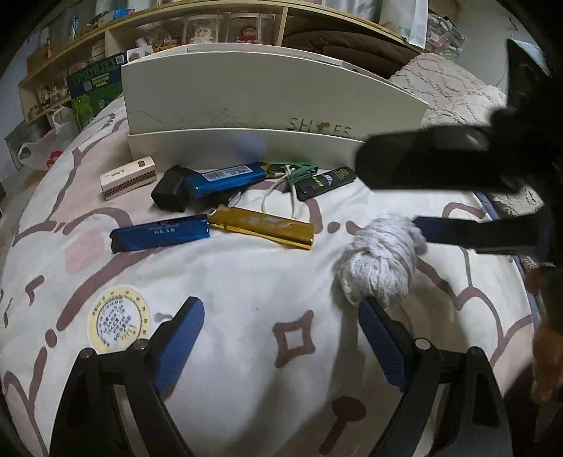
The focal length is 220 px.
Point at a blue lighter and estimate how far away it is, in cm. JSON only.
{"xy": [169, 232], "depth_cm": 13.8}
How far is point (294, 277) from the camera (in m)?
0.135
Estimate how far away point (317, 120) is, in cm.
17.7
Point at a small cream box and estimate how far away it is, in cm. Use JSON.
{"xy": [137, 173], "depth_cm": 15.7}
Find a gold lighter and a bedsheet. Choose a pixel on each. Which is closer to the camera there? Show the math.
Gold lighter: at (284, 230), depth: about 15.0 cm
Bedsheet: at (280, 348), depth: about 10.8 cm
Compare the depths: 10.8 < 15.0
Closer: bedsheet
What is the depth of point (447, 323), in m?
0.125
